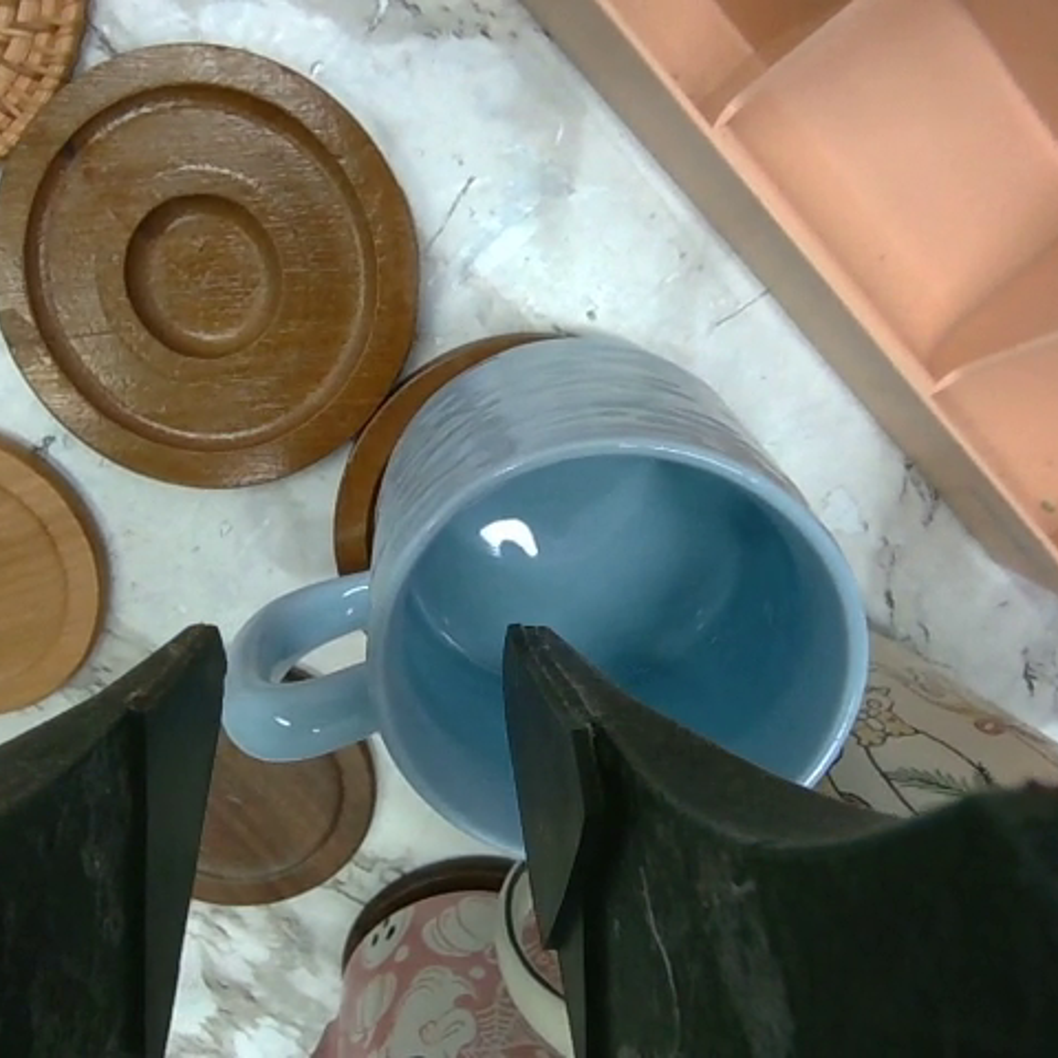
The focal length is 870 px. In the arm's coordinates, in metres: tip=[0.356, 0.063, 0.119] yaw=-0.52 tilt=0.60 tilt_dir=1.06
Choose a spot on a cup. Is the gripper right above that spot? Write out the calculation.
Cup: at (578, 490)
Going straight down, the gripper lands at: (365, 618)
Offset right in the picture ≈ 0.054 m
Offset up in the picture ≈ 0.006 m
Picture right, in the arm's axes = (cos(yaw), sin(yaw)) = (cos(-0.52), sin(-0.52)) = (0.868, -0.497)
Picture up, in the arm's axes = (-sin(yaw), cos(yaw)) = (0.497, 0.868)
Move = offset right × picture right + offset up × picture up = 0.054 × (0.868, -0.497) + 0.006 × (0.497, 0.868) = (0.050, -0.022) m
Goal = tip + move = (0.356, 0.063) + (0.050, -0.022) = (0.406, 0.041) m
Distance to move = √(0.050² + (-0.022)²) = 0.055 m
Lined up (within 0.02 m)? 0.055 ≥ 0.02, so no
